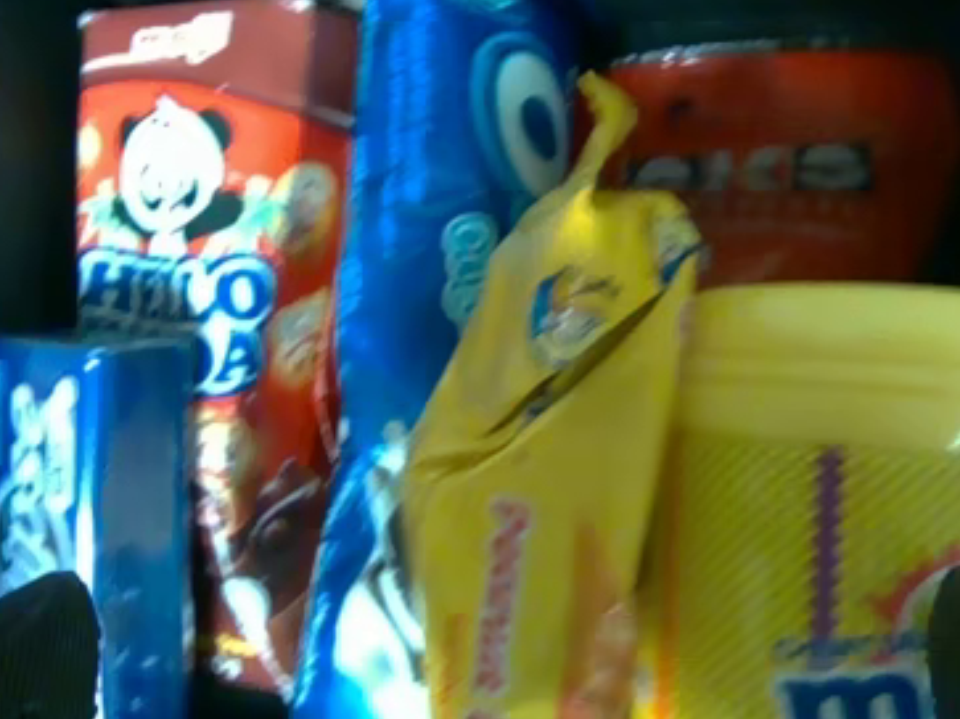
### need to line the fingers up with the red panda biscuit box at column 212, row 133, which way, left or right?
It's left for the red panda biscuit box at column 212, row 133.

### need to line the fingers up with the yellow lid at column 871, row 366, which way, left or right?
It's right for the yellow lid at column 871, row 366.

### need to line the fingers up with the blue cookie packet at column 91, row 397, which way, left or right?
It's left for the blue cookie packet at column 91, row 397.

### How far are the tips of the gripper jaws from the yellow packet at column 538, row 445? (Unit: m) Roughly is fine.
0.03 metres away.

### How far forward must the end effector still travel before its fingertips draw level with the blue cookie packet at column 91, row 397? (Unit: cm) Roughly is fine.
Something like 6 centimetres.

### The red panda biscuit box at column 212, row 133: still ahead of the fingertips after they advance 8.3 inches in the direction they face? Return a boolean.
False

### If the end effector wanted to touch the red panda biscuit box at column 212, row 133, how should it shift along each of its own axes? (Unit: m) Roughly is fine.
The TCP reaches the red panda biscuit box at column 212, row 133 after a tool-frame translation of 0.06 metres left, 0.04 metres up and 0.09 metres forward.

